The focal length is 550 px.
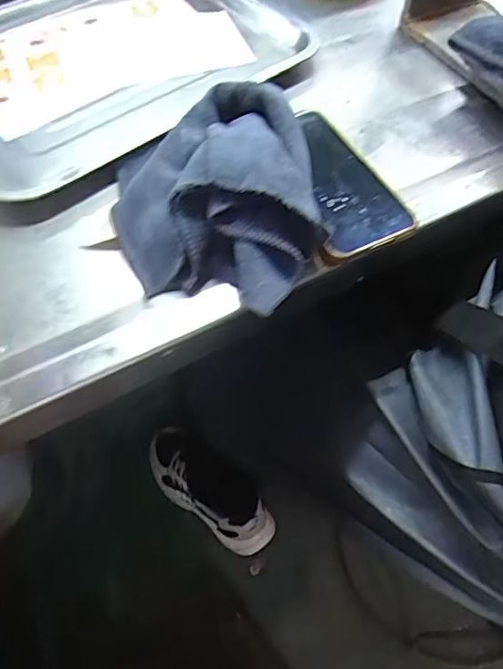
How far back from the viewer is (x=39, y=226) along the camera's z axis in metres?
0.414

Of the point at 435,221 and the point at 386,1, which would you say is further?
the point at 386,1

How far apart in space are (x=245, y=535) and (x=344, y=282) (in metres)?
0.586

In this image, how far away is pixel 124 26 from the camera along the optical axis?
599 millimetres

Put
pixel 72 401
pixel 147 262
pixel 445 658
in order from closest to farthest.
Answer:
pixel 72 401, pixel 147 262, pixel 445 658

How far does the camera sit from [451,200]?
434mm

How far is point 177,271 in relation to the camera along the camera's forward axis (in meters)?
0.374

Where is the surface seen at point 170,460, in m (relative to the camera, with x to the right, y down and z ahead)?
(-0.143, 0.222, 0.976)

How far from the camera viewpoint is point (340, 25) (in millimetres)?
583

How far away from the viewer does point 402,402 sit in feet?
1.452

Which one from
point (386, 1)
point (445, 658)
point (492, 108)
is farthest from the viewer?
point (445, 658)

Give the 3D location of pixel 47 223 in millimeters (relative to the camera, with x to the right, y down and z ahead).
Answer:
(-153, -84, 415)

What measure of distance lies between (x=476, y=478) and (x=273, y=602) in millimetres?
660

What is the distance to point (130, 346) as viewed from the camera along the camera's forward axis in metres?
0.358

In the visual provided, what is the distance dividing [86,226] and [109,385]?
0.132 m

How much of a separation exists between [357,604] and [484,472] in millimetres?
664

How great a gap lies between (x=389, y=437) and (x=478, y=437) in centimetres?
8.3

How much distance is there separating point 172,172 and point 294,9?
339 millimetres

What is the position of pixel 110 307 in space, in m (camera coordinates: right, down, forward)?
(-0.097, -0.019, 0.376)

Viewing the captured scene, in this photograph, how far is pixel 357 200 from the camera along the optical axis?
41.4 cm

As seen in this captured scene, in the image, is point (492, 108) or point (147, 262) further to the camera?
point (492, 108)

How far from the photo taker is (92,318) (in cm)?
37.2

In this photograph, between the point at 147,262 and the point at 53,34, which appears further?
the point at 53,34
